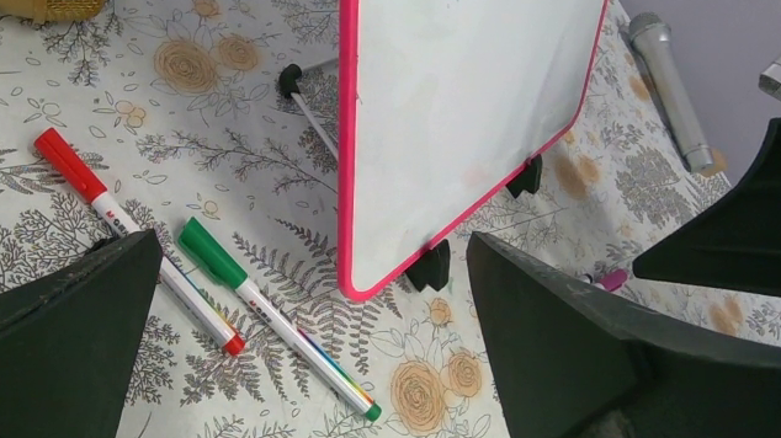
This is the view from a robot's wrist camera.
**Question:** Viewed in portrait after a clockwise quarter-turn, does the green marker seen at (272, 320) lie toward the bottom or top?
**Answer:** Top

**Question:** Would the green marker seen at (272, 320) be left of centre in a horizontally flipped copy of this image?
**Answer:** No

